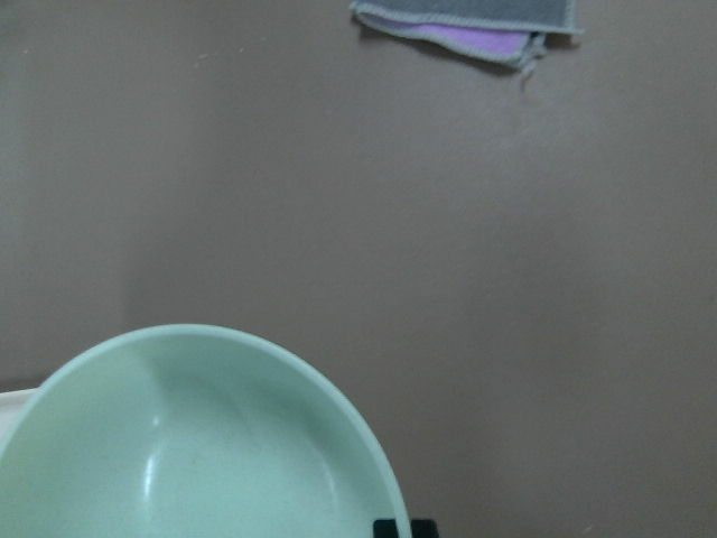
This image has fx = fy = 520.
**Question:** What's the z-distance of the point at (426, 432) from the camera, in cm?
**Answer:** ~28.9 centimeters

**Question:** In this picture, how far from the camera is the point at (649, 295), in cm?
**Answer:** ~27.8 centimeters

**Question:** The point at (489, 465) — depth, in cm?
**Answer:** ~28.0 centimeters

**Question:** Where along the depth axis is the point at (252, 452), counting from the camera, in cm?
**Answer:** ~20.4 centimeters

**Question:** Guess how far the point at (383, 391) is from the lens. (in cm)
**Answer:** ~29.7 centimeters

